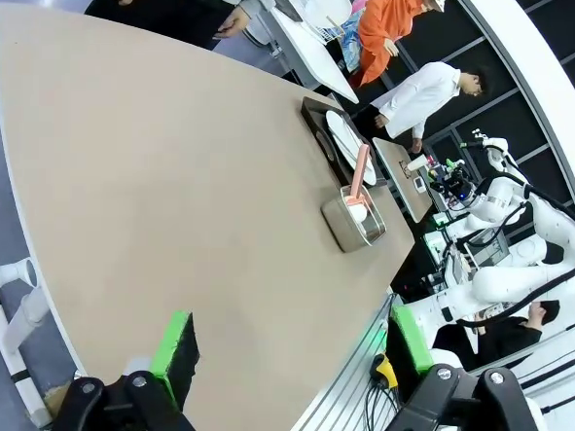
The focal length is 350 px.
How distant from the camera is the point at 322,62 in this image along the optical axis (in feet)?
5.05

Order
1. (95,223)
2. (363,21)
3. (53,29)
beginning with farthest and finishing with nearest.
1. (363,21)
2. (53,29)
3. (95,223)

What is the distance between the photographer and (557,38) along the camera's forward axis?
3055 millimetres

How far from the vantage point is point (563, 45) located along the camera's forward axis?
302.8cm

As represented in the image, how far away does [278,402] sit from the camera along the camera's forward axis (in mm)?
356

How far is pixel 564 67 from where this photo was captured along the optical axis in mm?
3090

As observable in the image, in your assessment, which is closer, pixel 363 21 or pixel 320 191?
pixel 320 191

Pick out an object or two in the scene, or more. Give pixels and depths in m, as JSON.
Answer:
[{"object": "tray", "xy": [317, 127], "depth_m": 0.860}]

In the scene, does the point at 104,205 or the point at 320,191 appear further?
the point at 320,191

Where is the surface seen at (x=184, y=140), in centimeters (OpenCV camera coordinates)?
(-13.5, -9.9, 44.5)

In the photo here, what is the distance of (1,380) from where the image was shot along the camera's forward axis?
26.03 inches

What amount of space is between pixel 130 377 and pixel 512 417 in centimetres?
11.3

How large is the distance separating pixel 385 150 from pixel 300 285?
6.484 ft

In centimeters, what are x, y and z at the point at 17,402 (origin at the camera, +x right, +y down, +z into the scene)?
(-74.9, 51.5, 67.1)

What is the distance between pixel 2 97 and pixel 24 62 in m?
0.06

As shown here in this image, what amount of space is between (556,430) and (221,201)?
308.7cm

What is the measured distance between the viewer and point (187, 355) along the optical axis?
0.13 m

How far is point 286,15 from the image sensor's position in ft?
4.81
